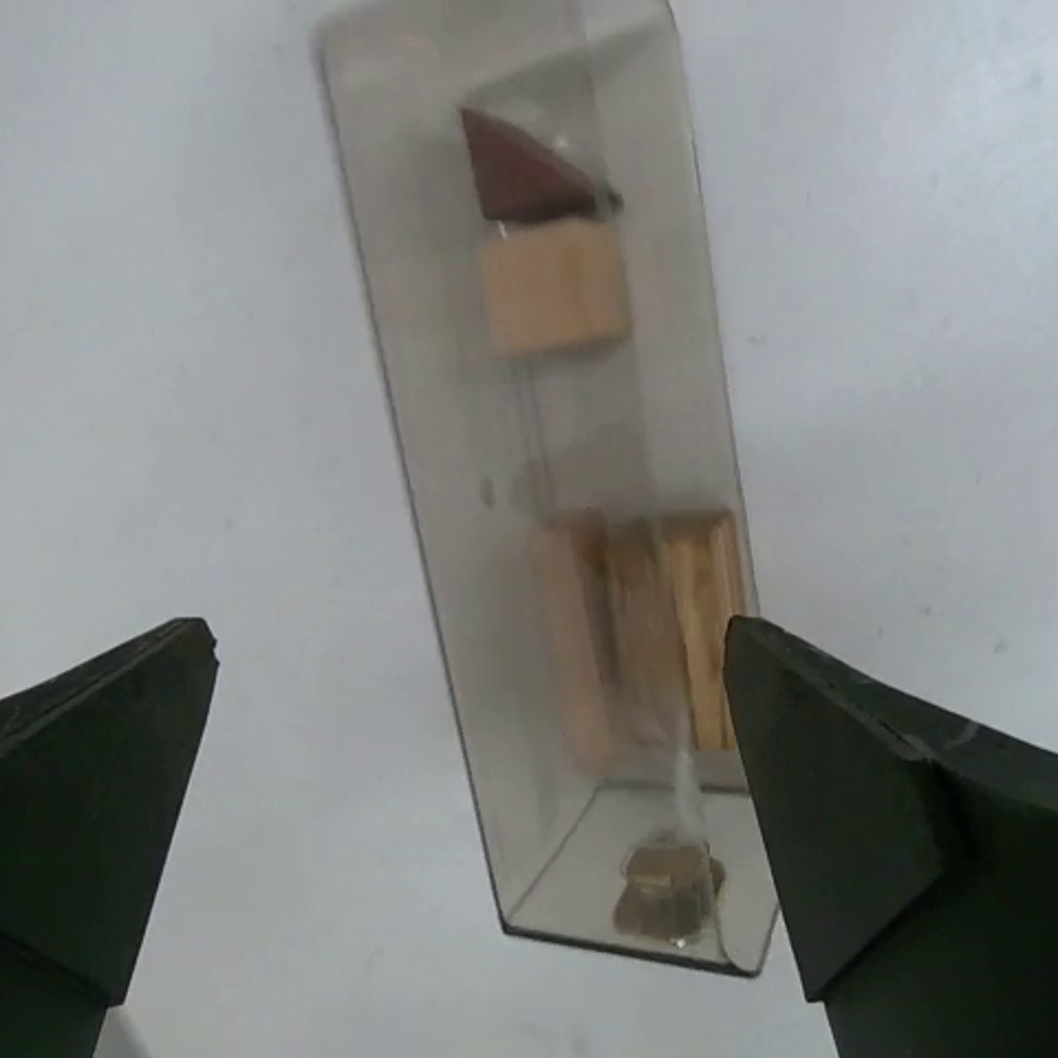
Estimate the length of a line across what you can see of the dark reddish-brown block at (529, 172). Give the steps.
True size: about 2.4 cm
Edge pixels: (498, 221), (547, 145)
Size in pixels = sqrt((547 - 498)^2 + (221 - 145)^2) = 90 px
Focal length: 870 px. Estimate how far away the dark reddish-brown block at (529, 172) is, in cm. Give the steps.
Distance = focal length * true size / size in pixels = 870 * 2.4 / 90 = 23.2 cm
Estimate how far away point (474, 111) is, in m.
0.24
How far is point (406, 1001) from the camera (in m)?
0.36
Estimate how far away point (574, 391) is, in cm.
25.3
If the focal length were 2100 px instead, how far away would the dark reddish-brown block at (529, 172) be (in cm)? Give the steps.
Distance = focal length * true size / size in pixels = 2100 * 2.4 / 90 = 56.0 cm
